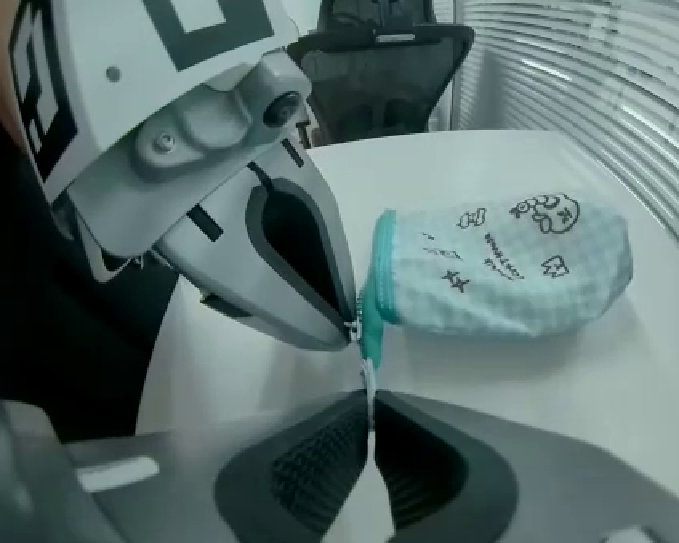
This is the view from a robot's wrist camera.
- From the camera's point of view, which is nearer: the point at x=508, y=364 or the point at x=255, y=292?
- The point at x=255, y=292.
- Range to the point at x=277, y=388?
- 6.6 inches.
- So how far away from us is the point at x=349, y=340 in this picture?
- 5.1 inches.
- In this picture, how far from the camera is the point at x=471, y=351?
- 5.8 inches.
